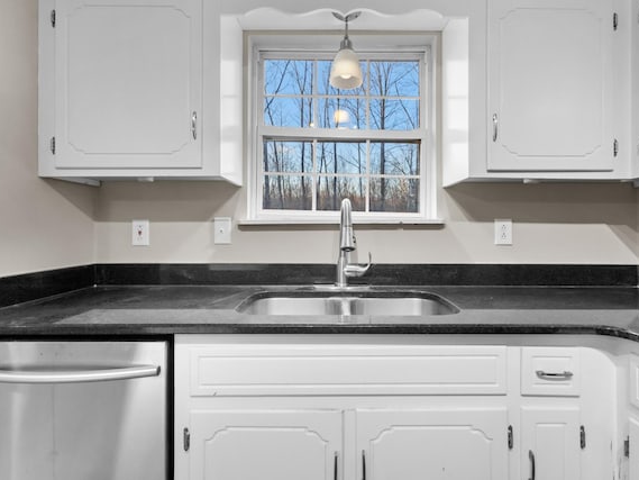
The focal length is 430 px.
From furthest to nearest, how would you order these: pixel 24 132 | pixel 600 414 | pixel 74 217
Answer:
pixel 74 217, pixel 24 132, pixel 600 414

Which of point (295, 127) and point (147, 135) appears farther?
point (295, 127)

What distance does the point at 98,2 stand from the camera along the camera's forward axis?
1560 millimetres

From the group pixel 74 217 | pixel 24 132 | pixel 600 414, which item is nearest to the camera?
pixel 600 414

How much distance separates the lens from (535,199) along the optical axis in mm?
1894

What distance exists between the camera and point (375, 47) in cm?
201

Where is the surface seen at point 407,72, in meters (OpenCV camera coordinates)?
(0.42, -0.80, 2.03)

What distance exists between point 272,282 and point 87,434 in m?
0.91

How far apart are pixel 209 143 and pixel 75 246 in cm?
76

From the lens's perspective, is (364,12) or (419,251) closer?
(364,12)

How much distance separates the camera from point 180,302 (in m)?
1.50

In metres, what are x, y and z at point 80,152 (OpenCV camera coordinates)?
(-0.86, -0.32, 1.57)

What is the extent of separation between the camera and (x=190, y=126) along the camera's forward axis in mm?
1561

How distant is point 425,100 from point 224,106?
949mm

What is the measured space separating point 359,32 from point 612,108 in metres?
1.08

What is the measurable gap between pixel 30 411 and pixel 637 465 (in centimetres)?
163

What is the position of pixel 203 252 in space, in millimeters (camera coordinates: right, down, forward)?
(-516, 55, 1928)

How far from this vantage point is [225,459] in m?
1.22

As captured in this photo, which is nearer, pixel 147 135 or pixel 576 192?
pixel 147 135

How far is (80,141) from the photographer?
157cm

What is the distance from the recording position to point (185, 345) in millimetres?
1227

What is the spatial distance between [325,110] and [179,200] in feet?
2.61

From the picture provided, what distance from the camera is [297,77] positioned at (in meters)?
2.04
